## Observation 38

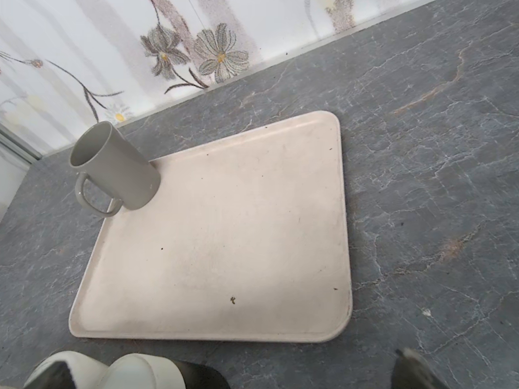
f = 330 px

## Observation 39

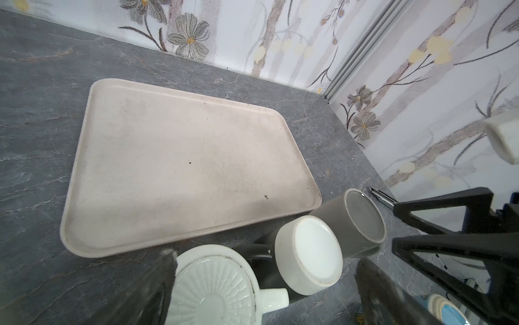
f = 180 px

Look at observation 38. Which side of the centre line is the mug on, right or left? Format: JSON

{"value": "left"}

